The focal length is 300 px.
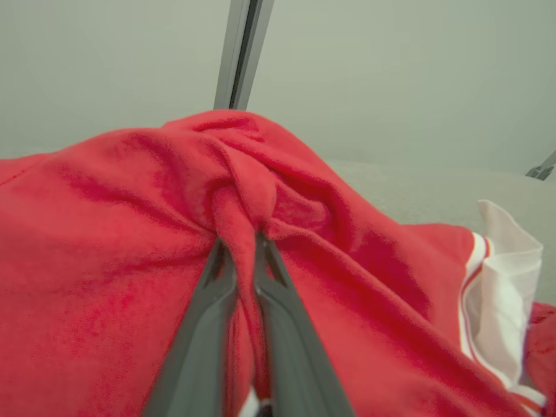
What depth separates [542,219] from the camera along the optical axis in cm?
34.7

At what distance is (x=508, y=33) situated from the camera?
2.261 feet

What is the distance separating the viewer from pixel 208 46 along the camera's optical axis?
1.649 feet

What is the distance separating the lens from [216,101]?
57.5 centimetres

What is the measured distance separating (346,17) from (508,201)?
1.319 ft

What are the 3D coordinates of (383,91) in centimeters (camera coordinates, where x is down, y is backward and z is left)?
(-25.6, -69.0, -23.0)

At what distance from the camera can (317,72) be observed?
0.604 metres

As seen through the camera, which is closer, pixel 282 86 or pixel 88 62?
pixel 88 62

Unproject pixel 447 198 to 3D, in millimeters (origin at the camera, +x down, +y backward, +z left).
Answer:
(-10, -314, -167)

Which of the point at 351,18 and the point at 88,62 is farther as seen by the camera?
the point at 351,18

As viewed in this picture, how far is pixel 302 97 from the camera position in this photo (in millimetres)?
633

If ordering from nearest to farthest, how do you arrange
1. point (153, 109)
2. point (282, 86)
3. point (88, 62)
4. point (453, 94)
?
point (88, 62) → point (153, 109) → point (282, 86) → point (453, 94)

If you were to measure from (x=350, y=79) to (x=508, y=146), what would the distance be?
0.630m

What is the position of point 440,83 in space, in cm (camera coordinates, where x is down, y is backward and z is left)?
(-28.5, -72.8, -37.0)

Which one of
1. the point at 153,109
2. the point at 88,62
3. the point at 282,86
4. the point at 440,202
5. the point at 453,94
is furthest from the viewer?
the point at 453,94

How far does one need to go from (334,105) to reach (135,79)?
0.402 meters

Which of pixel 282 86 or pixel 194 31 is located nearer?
pixel 194 31

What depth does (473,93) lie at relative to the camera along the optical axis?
78.9cm

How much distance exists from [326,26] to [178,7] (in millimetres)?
254

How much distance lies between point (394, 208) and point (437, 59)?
573 mm

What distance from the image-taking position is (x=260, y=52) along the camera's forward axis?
0.528m

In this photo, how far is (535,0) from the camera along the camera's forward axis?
2.143ft

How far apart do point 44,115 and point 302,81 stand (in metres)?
0.464
